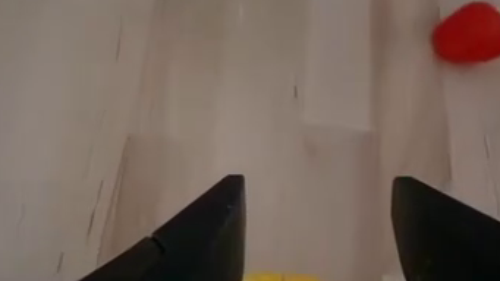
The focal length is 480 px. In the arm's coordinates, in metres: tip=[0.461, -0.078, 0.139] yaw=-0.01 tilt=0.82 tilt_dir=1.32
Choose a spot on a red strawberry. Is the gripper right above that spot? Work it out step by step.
Red strawberry: pixel (478, 31)
Where the gripper would land: (226, 277)
Gap right in the picture: about 0.143 m
Gap up in the picture: about 0.143 m
Picture right, in the arm's axes = (cos(yaw), sin(yaw)) = (cos(-0.01), sin(-0.01)) = (1.000, -0.010)
Picture up, in the arm's axes = (-sin(yaw), cos(yaw)) = (0.010, 1.000)
Move = gap right * picture right + gap up * picture up = 0.143 * (1.000, -0.010) + 0.143 * (0.010, 1.000) = (0.144, 0.142) m
Target = tip + move = (0.461, -0.078) + (0.144, 0.142) = (0.605, 0.064) m
Length of the move = sqrt(0.144^2 + 0.142^2) = 0.202 m
Lined up (within 0.02 m)? 0.202 >= 0.02, so no
